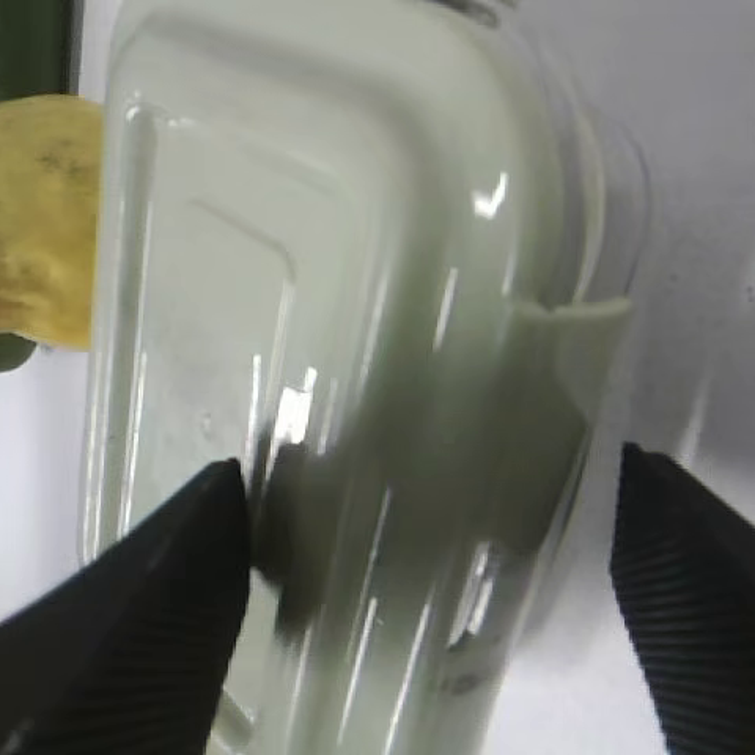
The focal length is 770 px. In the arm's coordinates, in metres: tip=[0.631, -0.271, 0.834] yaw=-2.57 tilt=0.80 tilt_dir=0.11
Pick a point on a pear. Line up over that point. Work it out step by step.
Pear: pixel (13, 220)
Where the gripper would land: (433, 510)
Offset right in the picture ≈ -0.124 m
Offset up in the picture ≈ 0.049 m
Picture right, in the arm's axes = (cos(yaw), sin(yaw)) = (cos(-2.57), sin(-2.57)) = (-0.841, -0.541)
Picture up, in the arm's axes = (-sin(yaw), cos(yaw)) = (0.541, -0.841)
Move = offset right × picture right + offset up × picture up = -0.124 × (-0.841, -0.541) + 0.049 × (0.541, -0.841) = (0.131, 0.026) m
Target = tip + move = (0.631, -0.271) + (0.131, 0.026) = (0.762, -0.245) m
Distance to move = √(0.131² + 0.026²) = 0.134 m
Lined up to begin with (within 0.02 m)? 0.134 ≥ 0.02, so no
